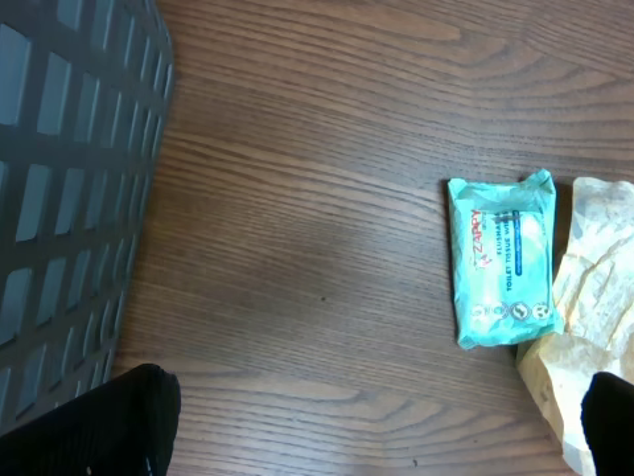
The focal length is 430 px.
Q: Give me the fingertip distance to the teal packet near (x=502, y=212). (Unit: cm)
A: 23.5
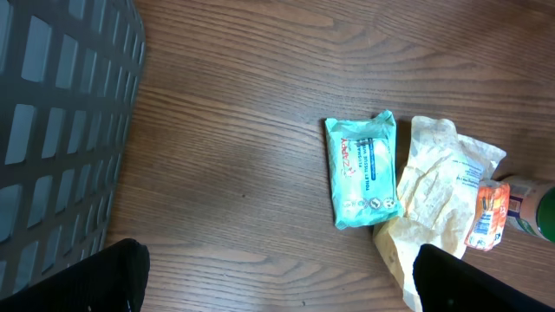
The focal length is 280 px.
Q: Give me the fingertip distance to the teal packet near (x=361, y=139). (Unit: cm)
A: 23.5
